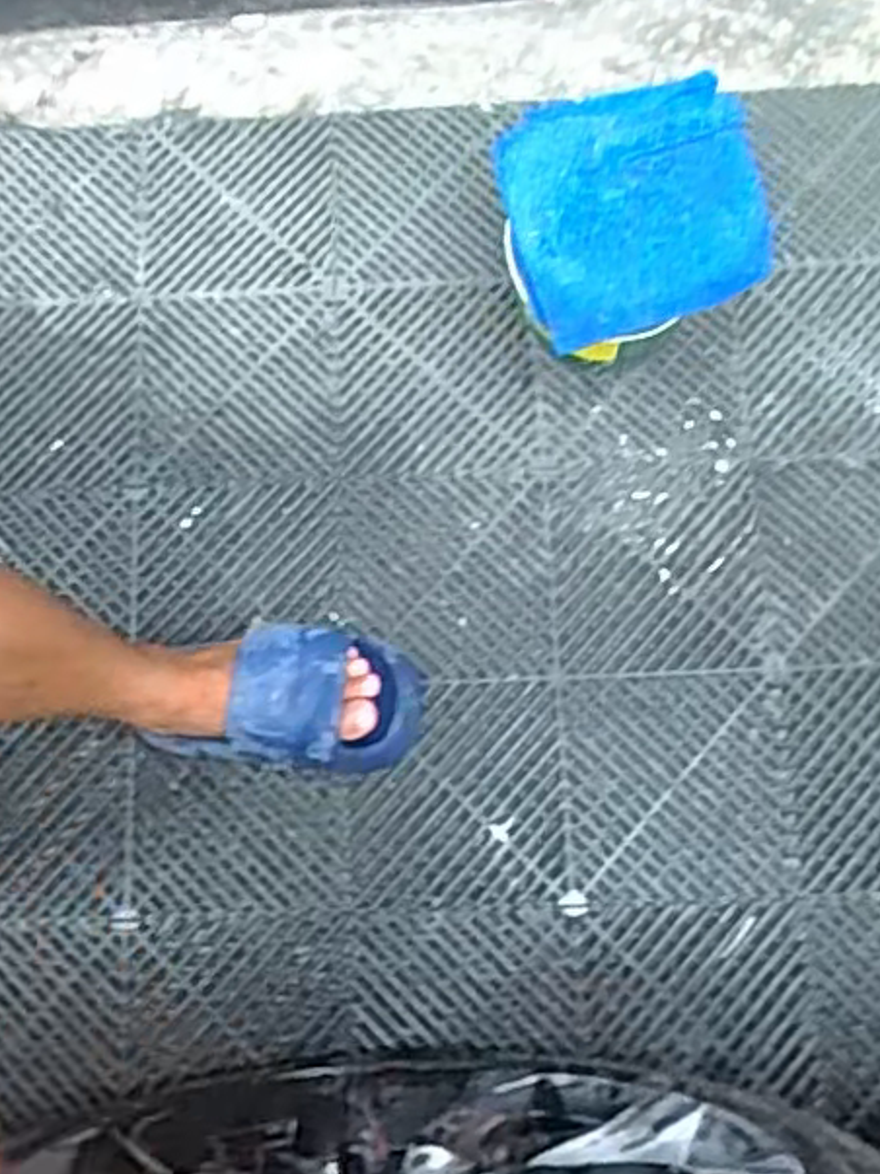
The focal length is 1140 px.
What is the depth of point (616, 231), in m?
0.90
